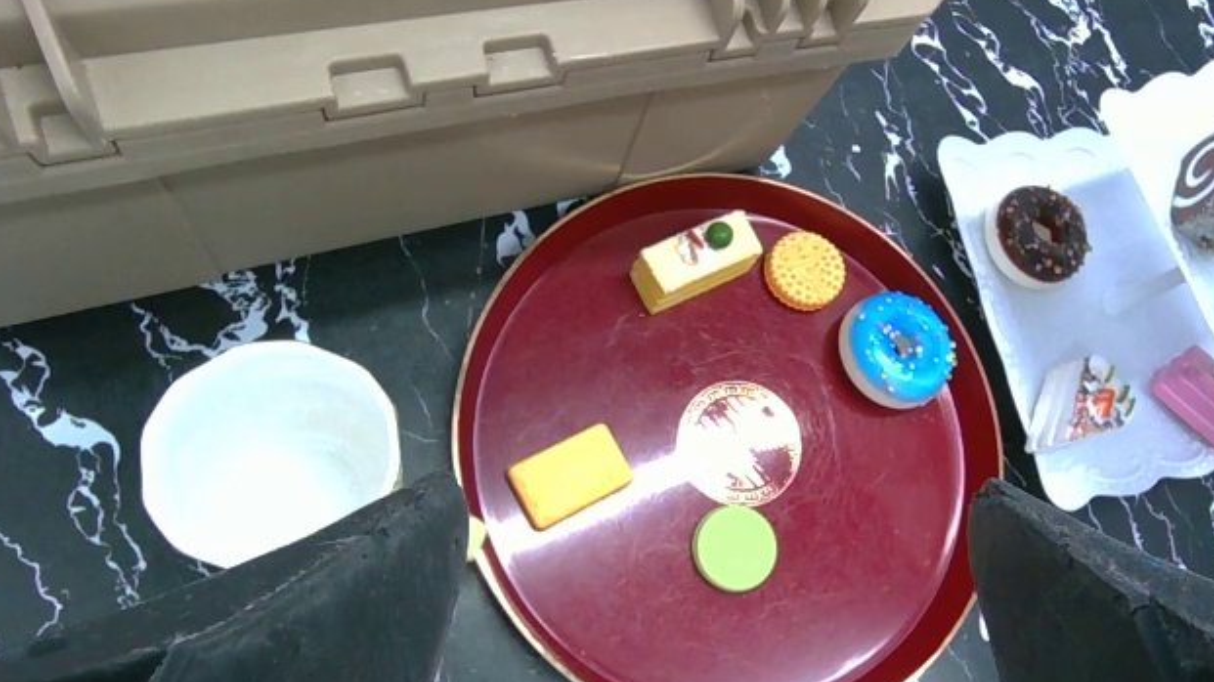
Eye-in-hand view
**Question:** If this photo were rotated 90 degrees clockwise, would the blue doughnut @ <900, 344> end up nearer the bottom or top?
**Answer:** bottom

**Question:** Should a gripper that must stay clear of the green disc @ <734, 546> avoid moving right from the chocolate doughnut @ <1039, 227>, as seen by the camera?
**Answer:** no

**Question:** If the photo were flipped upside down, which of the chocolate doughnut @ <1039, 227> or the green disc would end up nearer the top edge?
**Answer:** the green disc

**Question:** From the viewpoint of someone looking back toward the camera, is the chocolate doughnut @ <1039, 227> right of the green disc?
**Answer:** no

